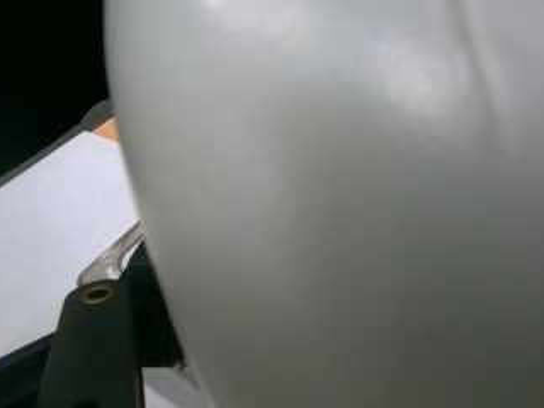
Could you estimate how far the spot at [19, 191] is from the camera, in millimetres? Roughly 439 millimetres.
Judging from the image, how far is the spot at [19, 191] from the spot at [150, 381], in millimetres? Best guess: 304 millimetres.
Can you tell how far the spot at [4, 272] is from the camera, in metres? I'd estimate 0.358 metres.
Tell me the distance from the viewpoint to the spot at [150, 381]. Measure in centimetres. Maybe 28.7 centimetres.
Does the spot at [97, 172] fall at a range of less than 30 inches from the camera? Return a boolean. True
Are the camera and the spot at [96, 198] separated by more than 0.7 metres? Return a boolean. False
